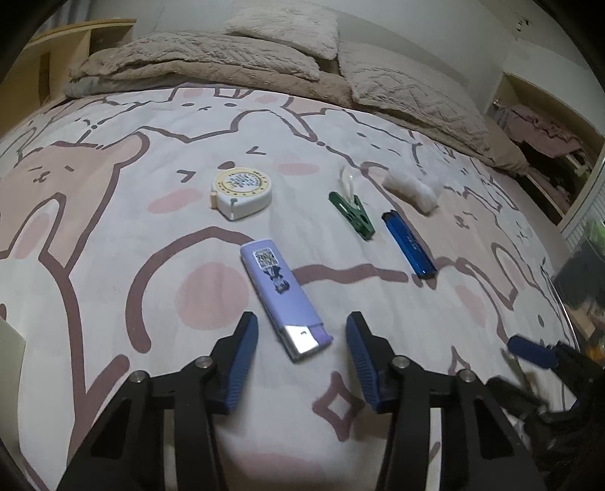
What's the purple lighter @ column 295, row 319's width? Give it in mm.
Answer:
That'd be about 23 millimetres.
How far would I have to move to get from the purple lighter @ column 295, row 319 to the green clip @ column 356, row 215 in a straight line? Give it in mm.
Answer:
Roughly 113 millimetres in a straight line.
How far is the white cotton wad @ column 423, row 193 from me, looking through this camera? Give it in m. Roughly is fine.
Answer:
Depth: 0.25 metres.
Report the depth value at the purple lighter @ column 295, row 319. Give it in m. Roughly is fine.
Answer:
Close to 0.12 metres.
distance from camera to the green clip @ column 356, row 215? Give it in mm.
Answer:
Looks like 193 millimetres.
